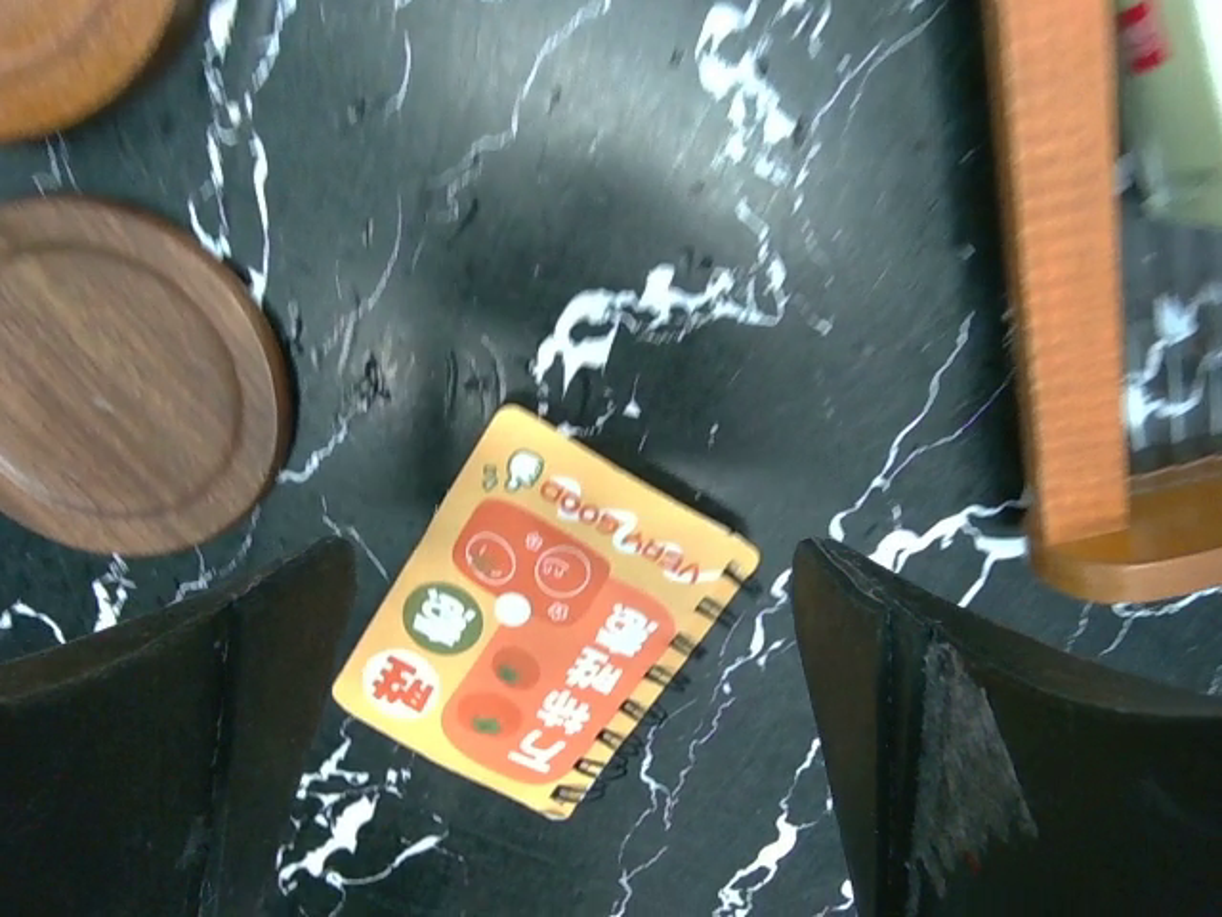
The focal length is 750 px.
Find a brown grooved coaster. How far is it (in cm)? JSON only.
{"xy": [146, 405], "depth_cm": 18.3}
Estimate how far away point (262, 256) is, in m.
0.179
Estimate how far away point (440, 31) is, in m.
0.164
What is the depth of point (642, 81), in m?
0.168
